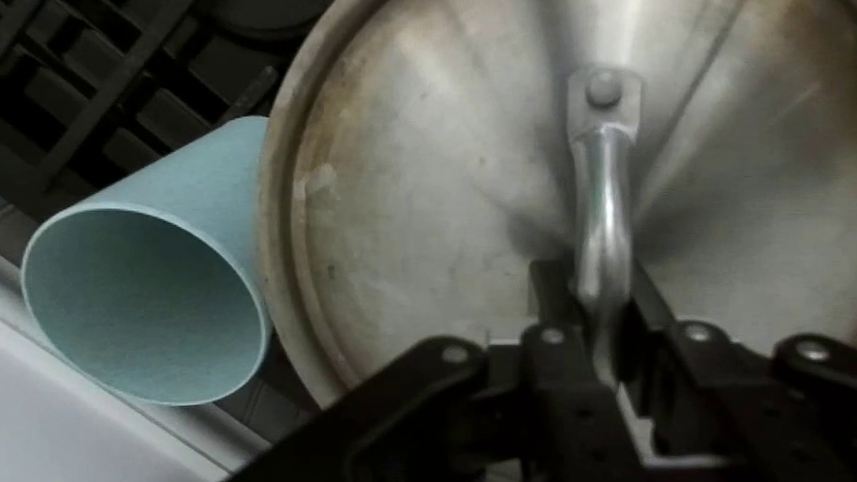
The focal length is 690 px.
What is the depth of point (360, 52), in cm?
17.8
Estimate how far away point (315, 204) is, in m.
0.18
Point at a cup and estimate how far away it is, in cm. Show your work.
Position in the image: (140, 307)
Edges: (142, 168), (148, 401)
Size in the image = sqrt((148 - 142)^2 + (401 - 168)^2) = 233 px
True size: about 9.0 cm
Distance = focal length * true size / size in the image = 690 * 9.0 / 233 = 26.7 cm
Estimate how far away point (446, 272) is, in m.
0.18
